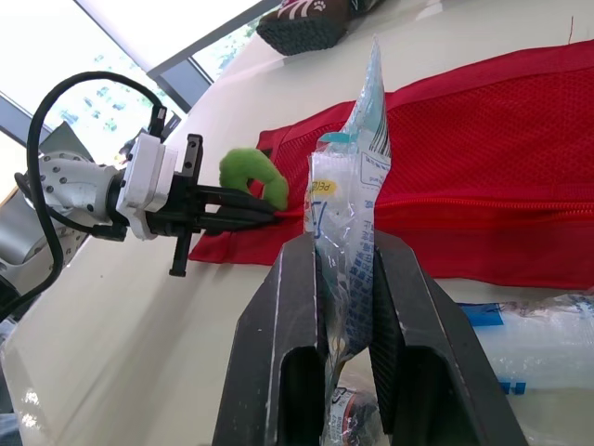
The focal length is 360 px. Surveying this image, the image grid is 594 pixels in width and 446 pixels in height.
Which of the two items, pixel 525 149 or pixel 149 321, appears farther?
pixel 149 321

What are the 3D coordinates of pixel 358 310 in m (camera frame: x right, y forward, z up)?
(0.012, 0.071, -0.018)

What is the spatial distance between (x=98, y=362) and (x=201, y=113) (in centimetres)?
47.9

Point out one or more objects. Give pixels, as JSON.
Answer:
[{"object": "clear packet", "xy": [357, 158]}]

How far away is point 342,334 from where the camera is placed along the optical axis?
7.0cm

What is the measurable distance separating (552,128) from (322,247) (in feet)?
0.670

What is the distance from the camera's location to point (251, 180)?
1.133 feet

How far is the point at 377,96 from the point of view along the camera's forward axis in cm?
8.7

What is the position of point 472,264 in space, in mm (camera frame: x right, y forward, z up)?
(91, 188, -22)

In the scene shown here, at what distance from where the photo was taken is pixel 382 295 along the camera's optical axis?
0.221 ft

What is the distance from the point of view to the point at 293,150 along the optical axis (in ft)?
1.172

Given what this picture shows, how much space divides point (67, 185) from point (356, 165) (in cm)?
29.8

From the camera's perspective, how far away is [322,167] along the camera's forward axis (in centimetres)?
8.3

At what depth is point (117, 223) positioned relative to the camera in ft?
1.035

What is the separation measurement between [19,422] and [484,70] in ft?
1.887

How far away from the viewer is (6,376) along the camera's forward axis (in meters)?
0.491

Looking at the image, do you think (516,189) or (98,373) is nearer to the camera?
(516,189)

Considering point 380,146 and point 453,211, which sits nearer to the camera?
point 380,146
